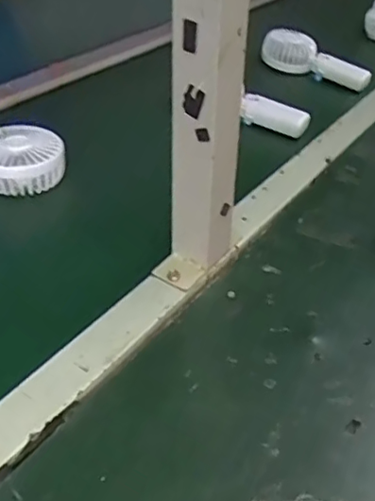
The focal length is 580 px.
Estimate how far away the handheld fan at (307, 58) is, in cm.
97.1
